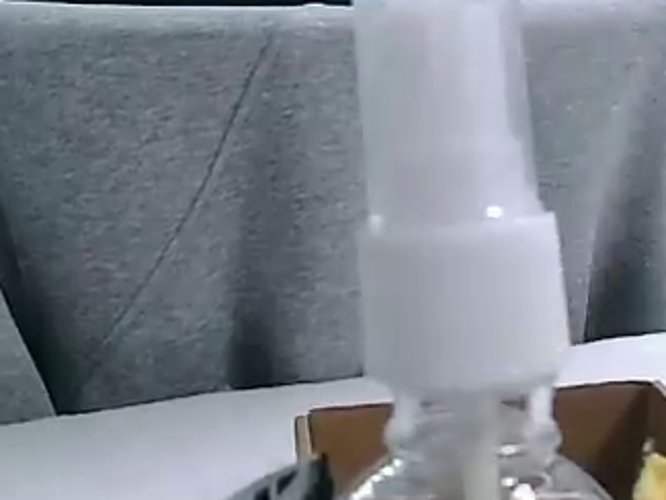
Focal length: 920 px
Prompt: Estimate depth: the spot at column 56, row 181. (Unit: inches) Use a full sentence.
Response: From the lens, the spot at column 56, row 181 is about 18.1 inches away.

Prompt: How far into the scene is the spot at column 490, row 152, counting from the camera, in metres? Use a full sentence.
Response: Looking through the camera, the spot at column 490, row 152 is about 0.095 metres away.

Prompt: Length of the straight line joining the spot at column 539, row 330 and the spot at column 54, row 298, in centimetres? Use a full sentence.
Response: The direct distance between the spot at column 539, row 330 and the spot at column 54, row 298 works out to 41.6 centimetres.

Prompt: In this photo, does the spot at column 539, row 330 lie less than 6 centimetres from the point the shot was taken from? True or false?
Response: false

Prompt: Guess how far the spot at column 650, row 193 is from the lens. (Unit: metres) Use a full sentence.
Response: The spot at column 650, row 193 appears at a camera distance of 0.526 metres.

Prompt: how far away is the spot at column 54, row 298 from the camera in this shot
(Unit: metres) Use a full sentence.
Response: The spot at column 54, row 298 appears at a camera distance of 0.481 metres.

